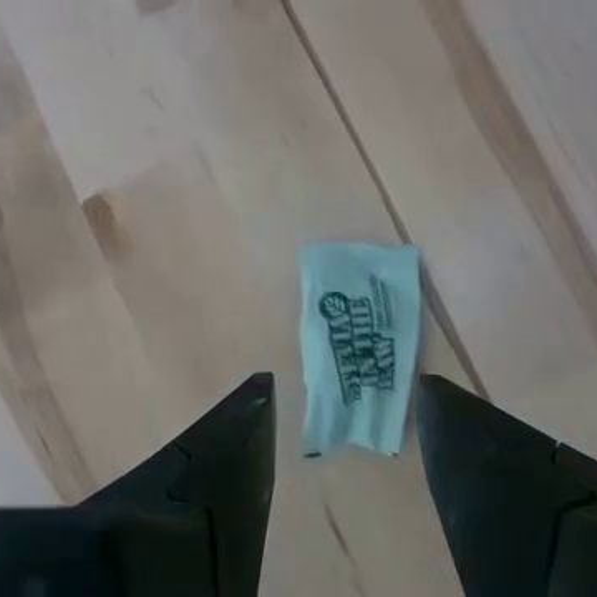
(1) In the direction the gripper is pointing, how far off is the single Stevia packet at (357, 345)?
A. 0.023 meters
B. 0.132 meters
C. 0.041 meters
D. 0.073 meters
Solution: C. 0.041 meters
